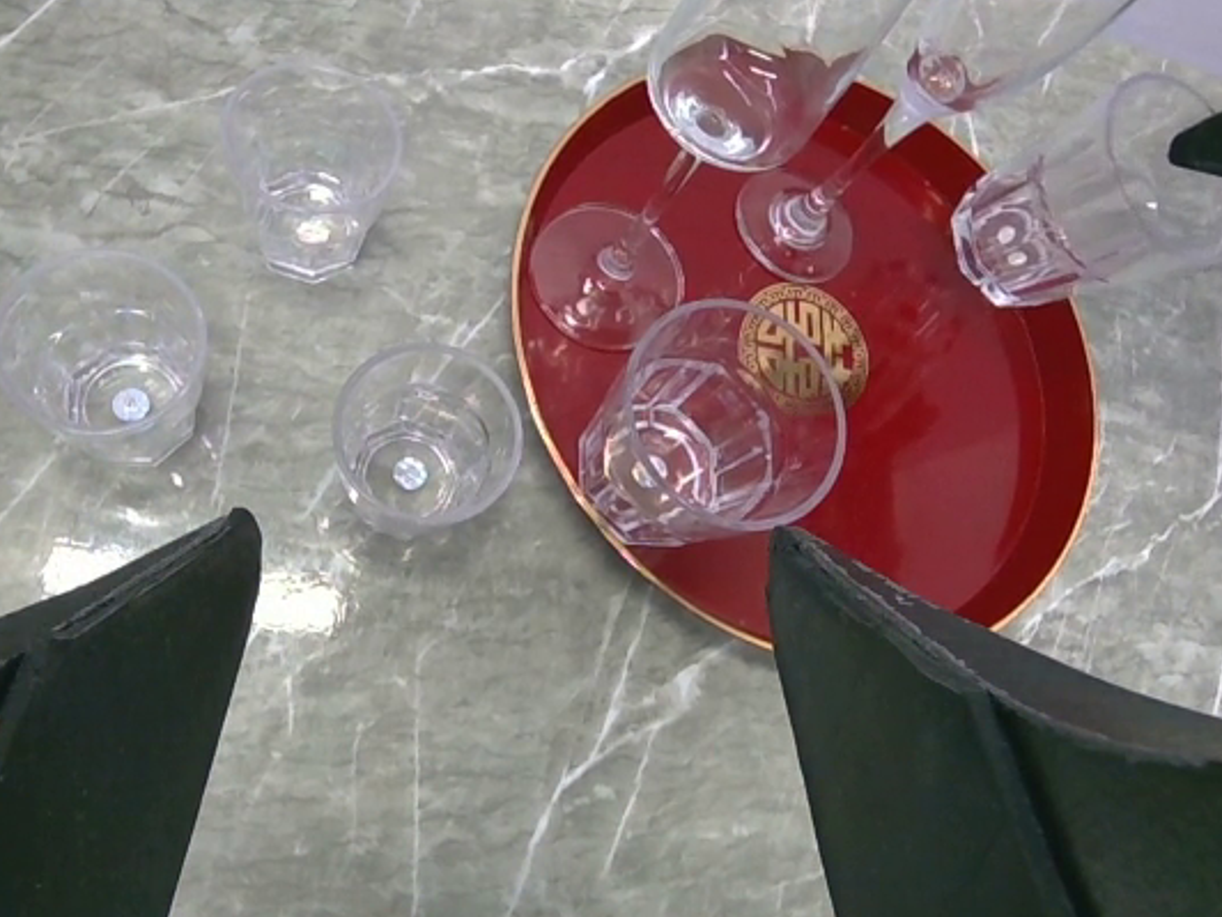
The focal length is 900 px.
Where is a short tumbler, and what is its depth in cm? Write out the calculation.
Pixel: (97, 336)
Edges: (76, 444), (118, 253)
Span in the image = √((118 - 76)² + (444 - 253)²) = 196 px
True span ≈ 7.9 cm
Distance from the camera = focal length · true span / span in the image = 900 · 7.9 / 196 = 36.3 cm
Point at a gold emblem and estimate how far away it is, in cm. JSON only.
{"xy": [770, 355], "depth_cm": 33.9}
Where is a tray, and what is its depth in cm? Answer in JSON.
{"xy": [958, 497], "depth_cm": 43.4}
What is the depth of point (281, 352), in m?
0.370
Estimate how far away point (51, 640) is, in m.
0.092
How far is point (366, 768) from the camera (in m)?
0.331
